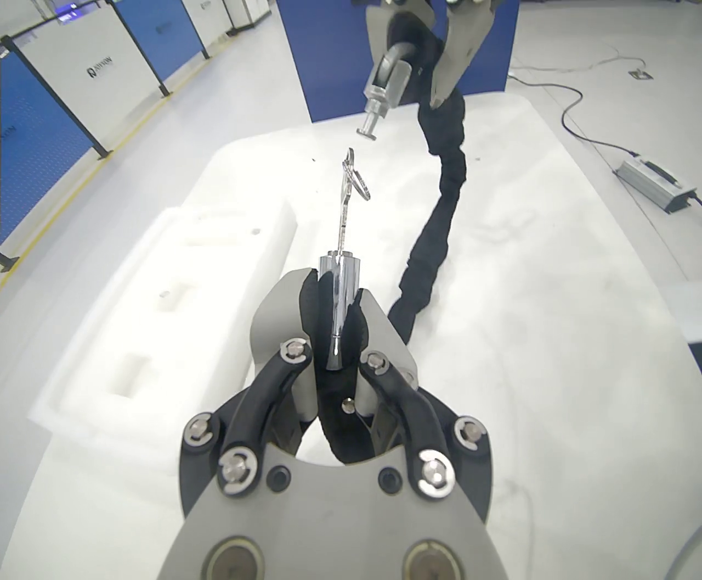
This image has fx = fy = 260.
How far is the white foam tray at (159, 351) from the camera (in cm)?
27.0
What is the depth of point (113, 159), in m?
2.537
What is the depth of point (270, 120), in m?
2.033
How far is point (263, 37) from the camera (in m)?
3.862
